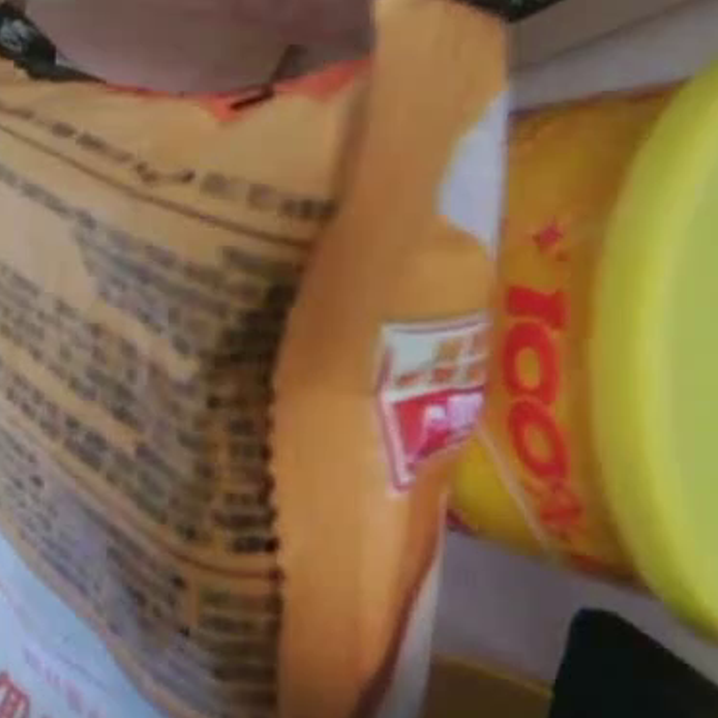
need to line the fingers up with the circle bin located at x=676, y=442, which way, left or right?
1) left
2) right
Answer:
2
